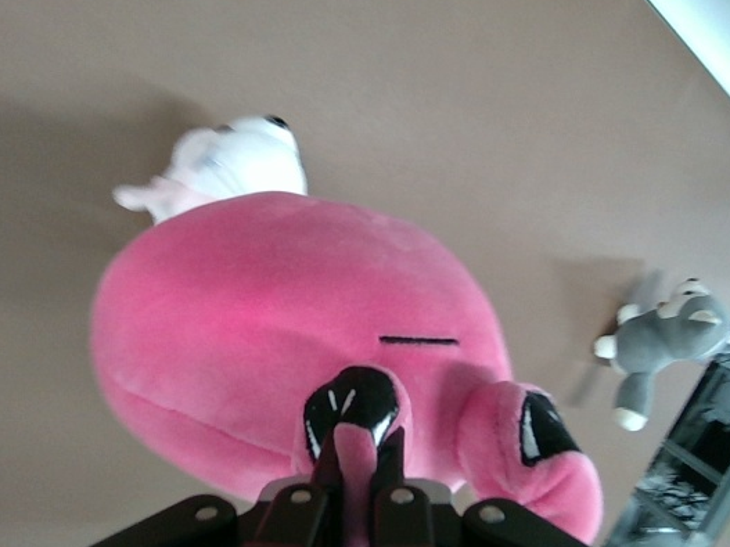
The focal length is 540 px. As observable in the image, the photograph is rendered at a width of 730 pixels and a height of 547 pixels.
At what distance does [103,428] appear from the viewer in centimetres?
57.3

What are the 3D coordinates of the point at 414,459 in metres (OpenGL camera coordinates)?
(0.017, -0.062, -0.177)

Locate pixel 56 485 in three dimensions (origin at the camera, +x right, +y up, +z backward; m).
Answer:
(-0.319, -0.220, -0.572)

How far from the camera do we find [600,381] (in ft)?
3.20

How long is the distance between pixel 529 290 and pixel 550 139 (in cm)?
22.4

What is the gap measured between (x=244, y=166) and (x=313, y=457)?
27.9 cm

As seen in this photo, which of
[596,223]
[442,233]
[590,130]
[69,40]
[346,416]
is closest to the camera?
[346,416]

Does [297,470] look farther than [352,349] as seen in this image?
No

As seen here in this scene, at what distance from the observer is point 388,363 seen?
0.18 m

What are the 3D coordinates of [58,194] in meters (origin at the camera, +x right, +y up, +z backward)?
(-0.266, 0.069, -0.481)

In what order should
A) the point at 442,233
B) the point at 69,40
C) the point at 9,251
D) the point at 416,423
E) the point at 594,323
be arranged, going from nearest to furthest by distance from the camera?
the point at 416,423
the point at 69,40
the point at 9,251
the point at 442,233
the point at 594,323

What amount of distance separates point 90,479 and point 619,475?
1.04 metres

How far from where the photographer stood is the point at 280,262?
0.19 m

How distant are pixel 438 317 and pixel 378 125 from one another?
1.443 ft

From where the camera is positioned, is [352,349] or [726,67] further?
[726,67]

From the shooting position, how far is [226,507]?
11.5cm

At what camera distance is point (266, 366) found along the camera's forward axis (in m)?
0.18

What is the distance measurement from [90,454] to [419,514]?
57.2cm

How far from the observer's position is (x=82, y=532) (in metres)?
0.60

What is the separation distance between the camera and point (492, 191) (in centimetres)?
69.7

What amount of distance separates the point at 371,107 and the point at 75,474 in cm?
49.8

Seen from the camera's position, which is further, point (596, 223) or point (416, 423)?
point (596, 223)

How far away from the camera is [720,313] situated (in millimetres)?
802
